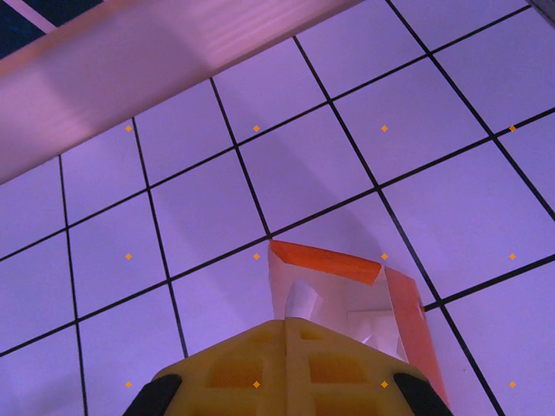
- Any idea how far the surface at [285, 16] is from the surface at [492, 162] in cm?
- 24.4 centimetres.
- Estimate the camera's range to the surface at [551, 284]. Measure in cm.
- 23.1 centimetres.
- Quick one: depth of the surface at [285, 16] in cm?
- 35.3 centimetres.
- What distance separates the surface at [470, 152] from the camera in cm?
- 27.5 centimetres.
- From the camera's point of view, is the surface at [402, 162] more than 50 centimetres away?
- No.
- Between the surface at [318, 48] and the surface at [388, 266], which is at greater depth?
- The surface at [318, 48].
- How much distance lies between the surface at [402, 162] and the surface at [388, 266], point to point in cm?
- 8.9 centimetres.
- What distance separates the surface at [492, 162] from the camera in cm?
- 26.8 centimetres.
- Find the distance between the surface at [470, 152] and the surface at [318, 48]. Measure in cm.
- 18.0 centimetres.
